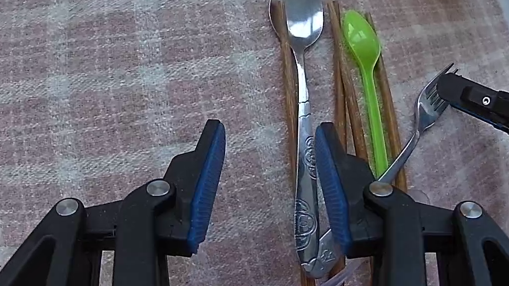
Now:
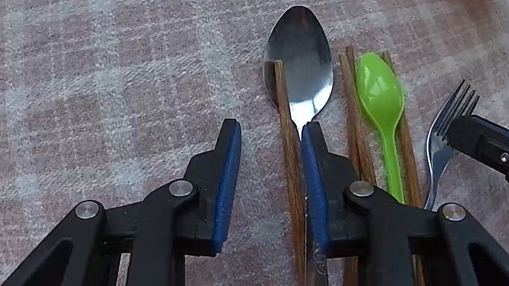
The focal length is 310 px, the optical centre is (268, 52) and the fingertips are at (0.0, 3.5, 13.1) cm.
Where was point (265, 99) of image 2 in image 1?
[269, 29]
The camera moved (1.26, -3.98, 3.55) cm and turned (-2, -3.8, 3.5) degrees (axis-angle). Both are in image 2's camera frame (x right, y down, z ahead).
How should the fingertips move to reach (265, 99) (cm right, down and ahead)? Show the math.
In image 1: (269, 29)
Lens distortion: small
With the camera's turn undone = (269, 29) rotated by (2, 3.8, -3.5) degrees = (288, 17)
Shift in y = 17 - 99 = -82 px
Pixels from centre = 17 - 52 = -35 px
Depth = (focal length * move down - pixels from centre * move ahead) / shift = (310 * (-3.98) - (-35) * 3.55) / (-82) = (-1233.8 - (-124.25)) / (-82) = -1109.55 / (-82) = 13.5 cm
Right of the camera = (x - centre x) * depth / focal length = (265 - 268) * 13.5 / 310 = -0.1 cm
Down from the camera = (y - centre y) * depth / focal length = (99 - 52) * 13.5 / 310 = 2.0 cm
From the fingertips = (right, down, depth) - fingertips = (-0.1, 2.0, 13.5) - (0.0, 3.5, 13.1) = (-0.1, -1.5, 0.4) cm
Would the fingertips close on that exact spot? maybe
